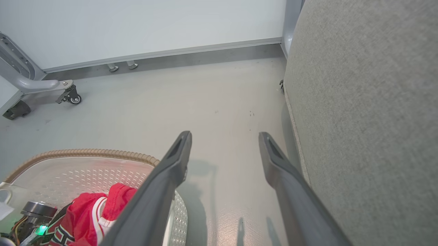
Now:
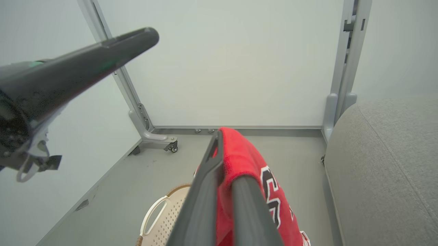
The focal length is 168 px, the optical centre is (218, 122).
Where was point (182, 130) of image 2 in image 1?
[93, 71]
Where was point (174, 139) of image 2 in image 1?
[68, 83]
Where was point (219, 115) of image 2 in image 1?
[131, 36]
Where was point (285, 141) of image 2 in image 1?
[233, 68]
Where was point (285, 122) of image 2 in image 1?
[232, 37]
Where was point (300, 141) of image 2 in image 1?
[253, 64]
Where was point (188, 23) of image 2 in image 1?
out of view
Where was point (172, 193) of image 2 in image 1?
[17, 175]
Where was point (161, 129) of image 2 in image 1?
[60, 73]
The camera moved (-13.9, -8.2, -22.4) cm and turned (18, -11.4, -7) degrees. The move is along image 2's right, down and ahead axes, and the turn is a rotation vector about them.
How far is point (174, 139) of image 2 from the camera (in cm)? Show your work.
Same point in image 1: (68, 83)
Lens distortion: too large to triangulate
Depth ≈ 86.6 cm
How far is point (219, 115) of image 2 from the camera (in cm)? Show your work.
Same point in image 1: (131, 36)
Lens distortion: small
Corrected for the turn = (131, 36) rotated by (-18, 11.4, 7) degrees = (182, 92)
Parallax in x = 182 - 219 = -37 px
Pixels from centre = 182 - 218 = -36 px
Depth = (focal length · move right - pixels from centre · move ahead) / parallax = (168 · (-13.9) - (-36) · (-22.4)) / (-37) = (-2335.2 - 806.4) / (-37) = -3141.6 / (-37) = 84.9 cm
